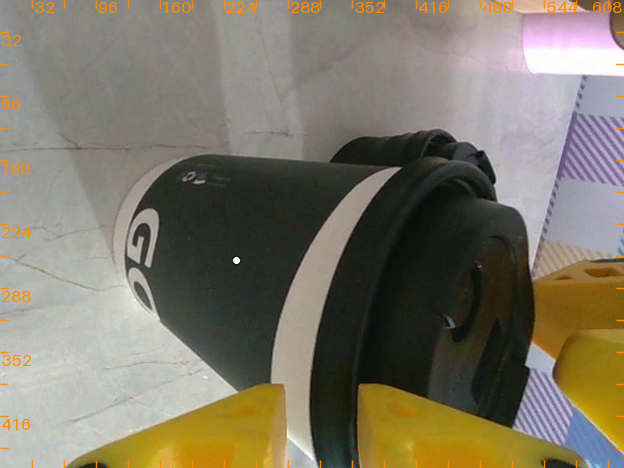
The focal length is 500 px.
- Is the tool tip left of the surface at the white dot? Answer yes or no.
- no
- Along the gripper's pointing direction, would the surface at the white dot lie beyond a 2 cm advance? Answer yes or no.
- yes
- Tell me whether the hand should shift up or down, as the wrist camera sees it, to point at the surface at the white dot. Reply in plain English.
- Needs to go up.
